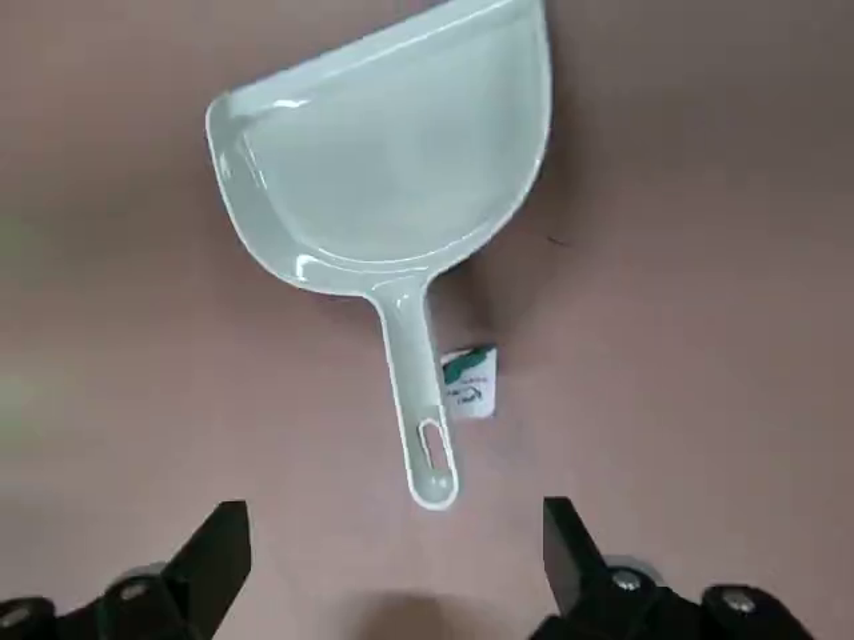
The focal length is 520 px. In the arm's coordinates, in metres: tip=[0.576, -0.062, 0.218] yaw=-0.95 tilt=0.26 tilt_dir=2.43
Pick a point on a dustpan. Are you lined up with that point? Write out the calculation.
Dustpan: pixel (371, 163)
Spot straight below the gripper: (493, 349)
Error right in the picture ≈ -0.086 m
Error up in the picture ≈ 0.127 m
Picture right, in the arm's axes = (cos(yaw), sin(yaw)) = (cos(-0.95), sin(-0.95)) = (0.582, -0.813)
Picture up, in the arm's axes = (-sin(yaw), cos(yaw)) = (0.813, 0.582)
Move = error right × picture right + error up × picture up = -0.086 × (0.582, -0.813) + 0.127 × (0.813, 0.582) = (0.053, 0.144) m
Goal = tip + move = (0.576, -0.062) + (0.053, 0.144) = (0.629, 0.082) m
Length of the move = √(0.053² + 0.144²) = 0.153 m
Lined up (within 0.02 m)? 0.153 ≥ 0.02, so no
